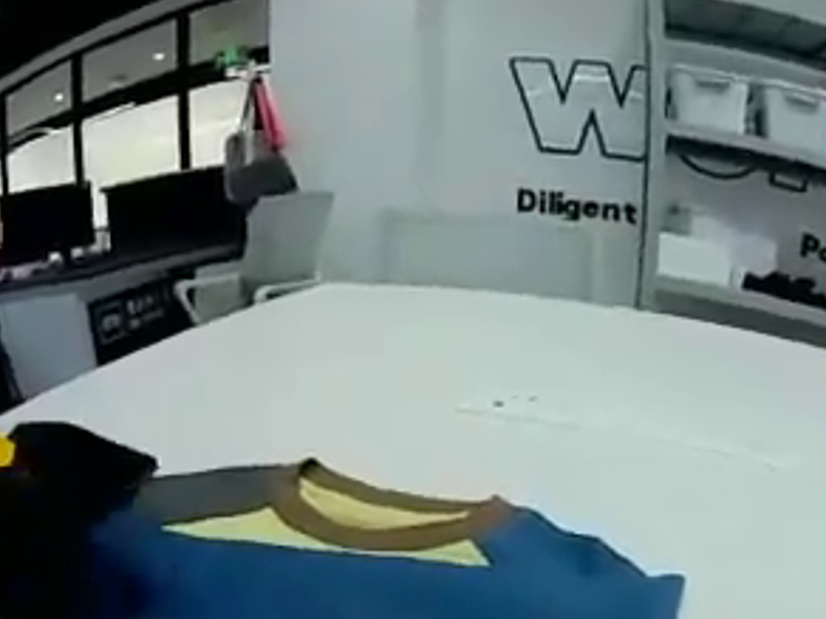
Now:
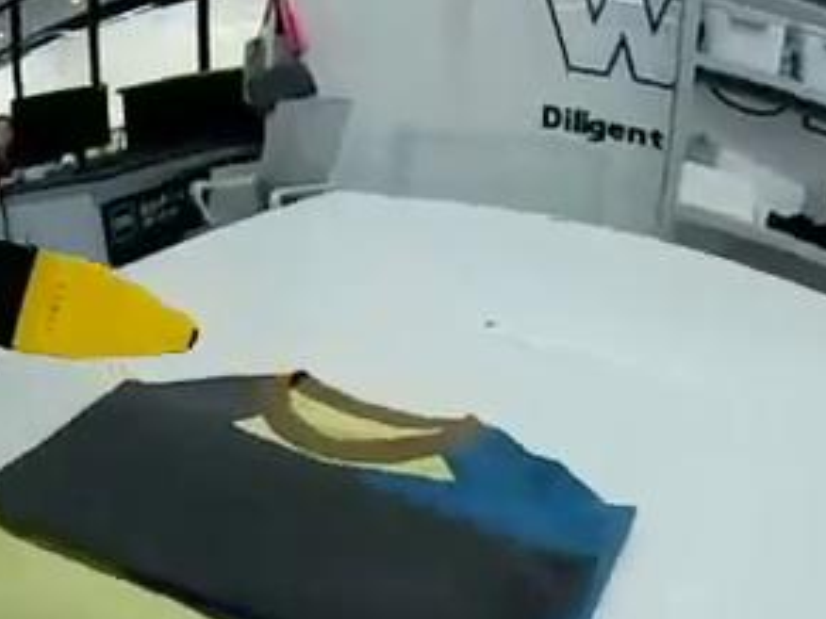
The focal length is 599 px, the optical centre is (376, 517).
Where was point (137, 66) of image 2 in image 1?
[120, 164]
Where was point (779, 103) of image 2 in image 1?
[747, 163]
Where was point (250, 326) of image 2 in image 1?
[249, 419]
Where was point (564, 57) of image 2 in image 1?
[535, 138]
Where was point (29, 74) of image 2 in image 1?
[15, 171]
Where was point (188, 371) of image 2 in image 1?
[187, 465]
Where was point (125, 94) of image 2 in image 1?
[108, 193]
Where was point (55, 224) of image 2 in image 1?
[43, 323]
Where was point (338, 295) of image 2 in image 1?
[338, 382]
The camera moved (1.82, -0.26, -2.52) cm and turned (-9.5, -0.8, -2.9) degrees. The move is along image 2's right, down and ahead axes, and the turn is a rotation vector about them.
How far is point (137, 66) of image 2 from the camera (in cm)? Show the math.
Same point in image 1: (120, 164)
Lens distortion: too large to triangulate
Depth by eye ≈ 280.2 cm
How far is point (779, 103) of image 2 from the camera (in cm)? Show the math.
Same point in image 1: (747, 163)
Lens distortion: too large to triangulate
Depth by eye ≈ 155.6 cm
